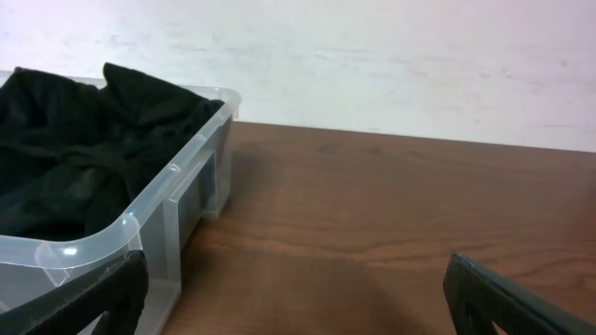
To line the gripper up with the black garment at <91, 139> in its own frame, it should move 22 centimetres to the left and 4 centimetres down.
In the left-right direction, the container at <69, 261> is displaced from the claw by 11 centimetres to the left.
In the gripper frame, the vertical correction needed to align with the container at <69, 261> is 3 centimetres down.
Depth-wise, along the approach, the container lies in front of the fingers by 4 centimetres.
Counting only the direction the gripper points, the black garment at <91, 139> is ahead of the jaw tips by 24 centimetres.
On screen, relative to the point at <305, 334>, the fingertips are higher.
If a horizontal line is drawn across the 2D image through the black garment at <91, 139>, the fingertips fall below it.
